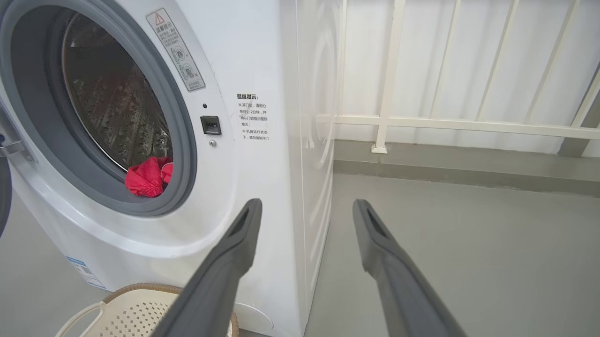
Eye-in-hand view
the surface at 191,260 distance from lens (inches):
15.8
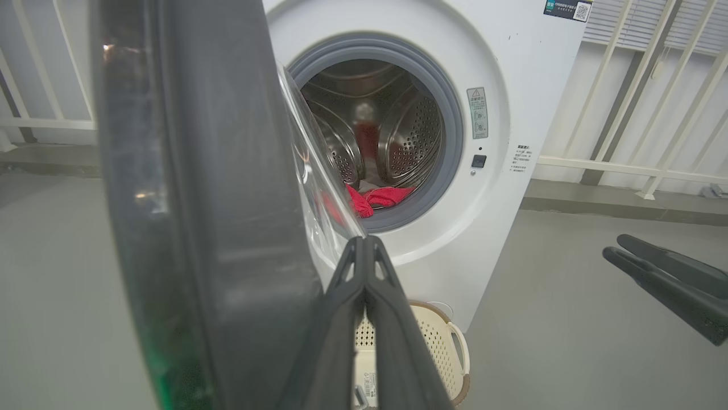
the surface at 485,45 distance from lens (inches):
15.3
